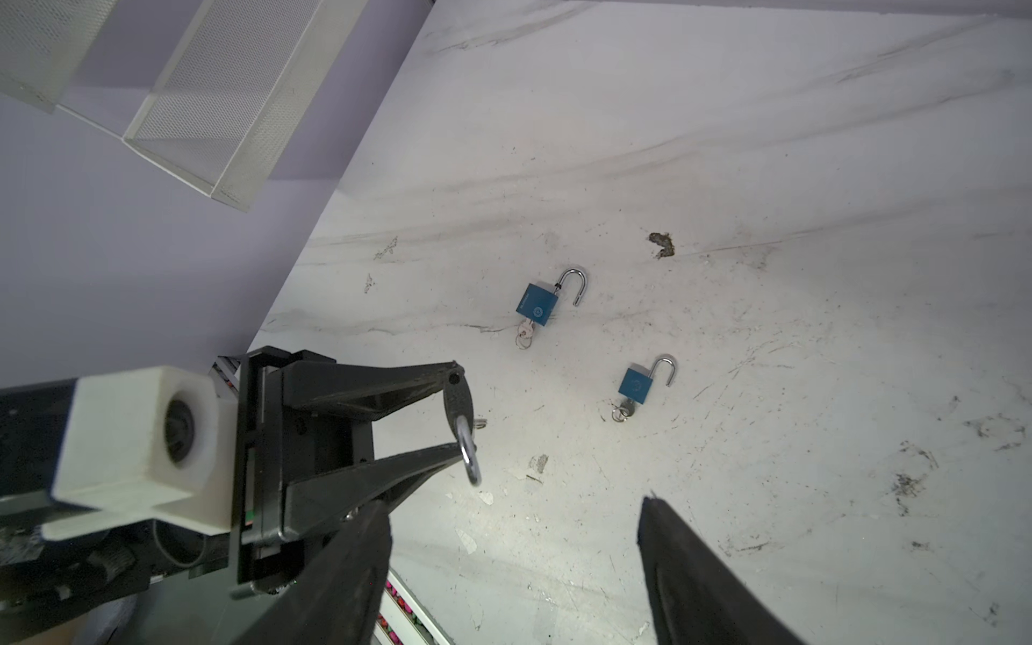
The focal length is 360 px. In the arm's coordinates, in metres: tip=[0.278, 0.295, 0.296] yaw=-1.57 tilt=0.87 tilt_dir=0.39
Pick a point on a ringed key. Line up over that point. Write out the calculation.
Ringed key: at (524, 334)
Where the gripper would land: (630, 461)
Gap right in the picture ≈ -0.099 m
Gap up in the picture ≈ 0.125 m
Picture right, in the arm's axes = (cos(yaw), sin(yaw)) = (cos(-1.57), sin(-1.57)) = (0.001, -1.000)
Picture up, in the arm's axes = (-sin(yaw), cos(yaw)) = (1.000, 0.001)
Move = gap right · picture right + gap up · picture up = -0.099 · (0.001, -1.000) + 0.125 · (1.000, 0.001) = (0.125, 0.099) m
New position = tip + move = (0.278, 0.295) + (0.125, 0.099) = (0.403, 0.394) m
Distance to move = √(0.125² + 0.099²) = 0.159 m
Lined up before moving (within 0.02 m)? 0.159 ≥ 0.02, so no
